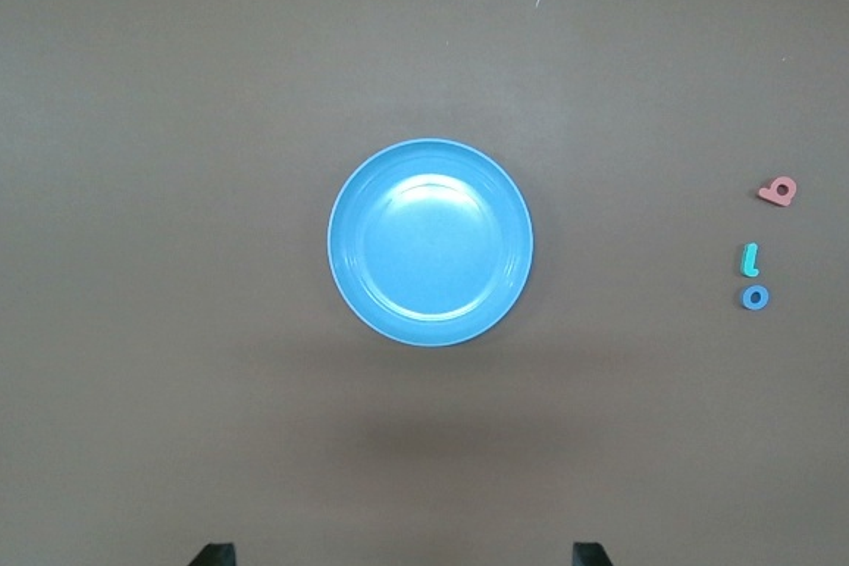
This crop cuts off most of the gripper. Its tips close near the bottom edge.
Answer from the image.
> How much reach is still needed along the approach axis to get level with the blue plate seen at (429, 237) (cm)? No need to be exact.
41
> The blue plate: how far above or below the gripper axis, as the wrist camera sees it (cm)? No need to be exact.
up: 13
